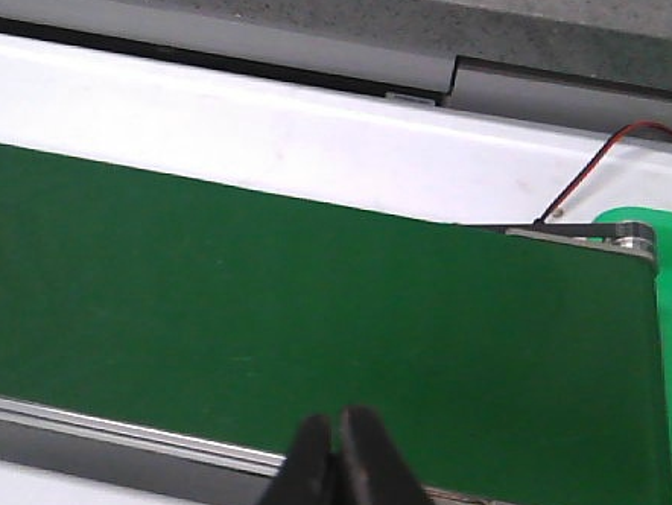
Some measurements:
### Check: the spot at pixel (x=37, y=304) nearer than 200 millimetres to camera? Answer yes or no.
no

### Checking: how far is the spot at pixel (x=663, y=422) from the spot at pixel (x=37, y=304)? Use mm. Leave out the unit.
288

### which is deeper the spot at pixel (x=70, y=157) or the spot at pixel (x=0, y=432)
spot at pixel (x=70, y=157)

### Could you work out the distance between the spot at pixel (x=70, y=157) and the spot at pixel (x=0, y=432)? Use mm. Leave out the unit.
152

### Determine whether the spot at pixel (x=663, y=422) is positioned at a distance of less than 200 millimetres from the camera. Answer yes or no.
no

